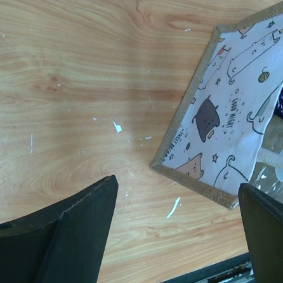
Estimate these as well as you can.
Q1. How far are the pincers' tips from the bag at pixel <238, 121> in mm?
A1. 110 mm

